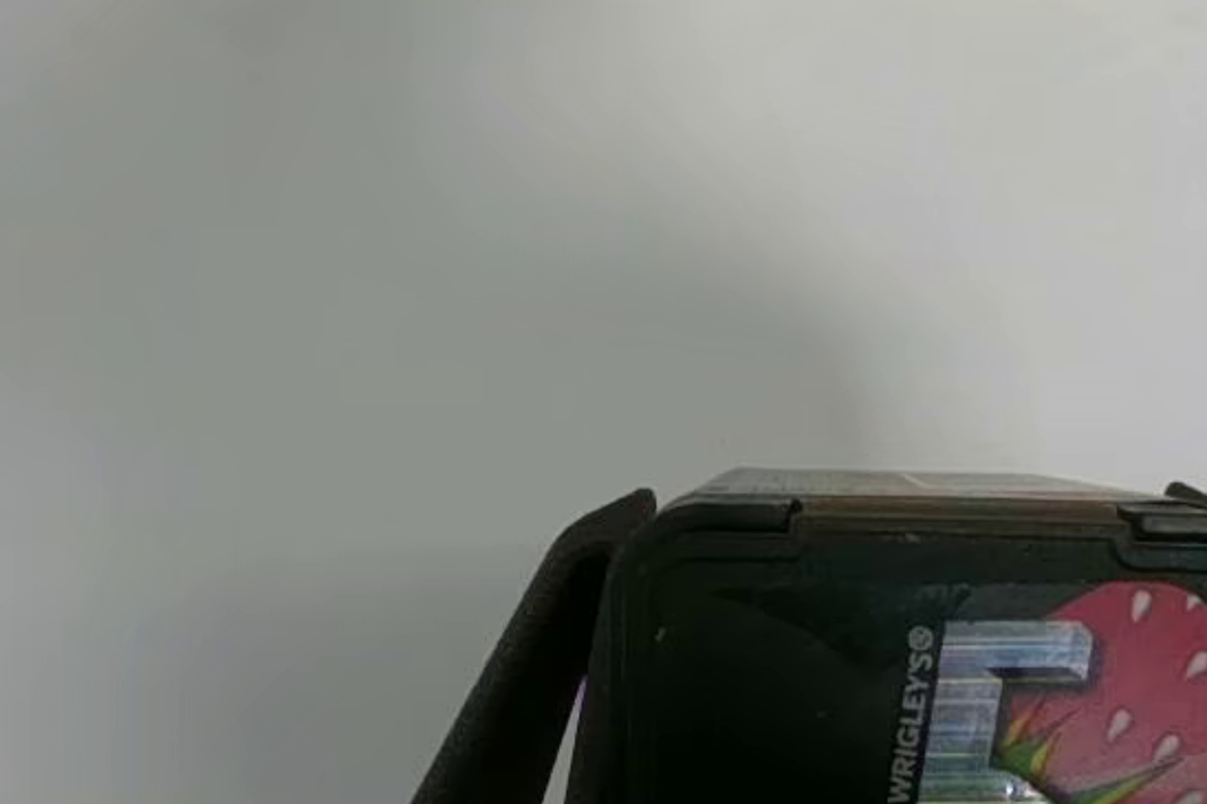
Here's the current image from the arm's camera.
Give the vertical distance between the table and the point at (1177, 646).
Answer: Its height is 12.1cm.
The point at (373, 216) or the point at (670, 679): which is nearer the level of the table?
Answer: It's the point at (373, 216).
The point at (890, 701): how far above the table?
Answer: It's 12.1cm up.
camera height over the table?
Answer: It's 21.4cm up.
